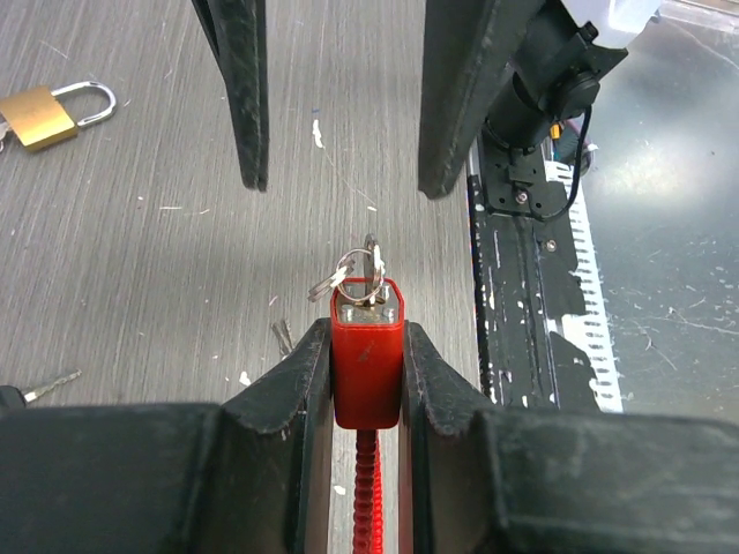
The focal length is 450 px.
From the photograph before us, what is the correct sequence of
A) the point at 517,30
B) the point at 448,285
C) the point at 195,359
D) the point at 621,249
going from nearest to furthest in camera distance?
the point at 517,30 → the point at 195,359 → the point at 448,285 → the point at 621,249

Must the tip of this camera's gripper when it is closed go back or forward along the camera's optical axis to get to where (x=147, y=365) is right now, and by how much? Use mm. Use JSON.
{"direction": "forward", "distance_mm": 176}

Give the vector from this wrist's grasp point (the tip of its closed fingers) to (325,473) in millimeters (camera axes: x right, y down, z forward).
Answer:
(-8, 29, -43)

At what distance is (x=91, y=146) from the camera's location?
14.69 inches

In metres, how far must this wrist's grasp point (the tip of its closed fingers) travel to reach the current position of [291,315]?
0.222

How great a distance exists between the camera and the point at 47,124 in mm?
356

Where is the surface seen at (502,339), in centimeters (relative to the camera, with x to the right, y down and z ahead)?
(11.8, 5.4, 40.1)

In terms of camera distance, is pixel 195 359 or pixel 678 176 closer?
pixel 195 359

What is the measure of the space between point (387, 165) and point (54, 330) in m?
0.306

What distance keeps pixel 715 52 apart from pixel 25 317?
0.872m

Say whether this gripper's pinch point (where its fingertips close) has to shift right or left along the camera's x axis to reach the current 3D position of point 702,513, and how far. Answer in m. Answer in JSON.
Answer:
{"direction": "right", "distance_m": 0.025}

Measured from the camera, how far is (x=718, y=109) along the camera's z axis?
0.591 meters

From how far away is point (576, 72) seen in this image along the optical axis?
0.354 m

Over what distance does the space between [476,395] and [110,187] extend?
374 millimetres

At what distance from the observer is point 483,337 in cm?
40.1

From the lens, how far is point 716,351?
0.449m

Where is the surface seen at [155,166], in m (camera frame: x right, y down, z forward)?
(-0.181, -0.095, 0.380)

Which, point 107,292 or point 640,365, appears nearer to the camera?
point 107,292

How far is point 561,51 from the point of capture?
1.137 feet

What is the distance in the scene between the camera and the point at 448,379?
9.5 cm

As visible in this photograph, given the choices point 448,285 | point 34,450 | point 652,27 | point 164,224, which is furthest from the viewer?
point 652,27

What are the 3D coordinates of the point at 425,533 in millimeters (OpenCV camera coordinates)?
(9, 41, 73)

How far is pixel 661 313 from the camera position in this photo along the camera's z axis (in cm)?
45.0

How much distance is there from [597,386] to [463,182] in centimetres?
22.7

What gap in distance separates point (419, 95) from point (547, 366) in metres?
0.302

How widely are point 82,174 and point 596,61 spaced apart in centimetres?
41.8

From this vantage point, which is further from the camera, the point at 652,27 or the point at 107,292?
the point at 652,27
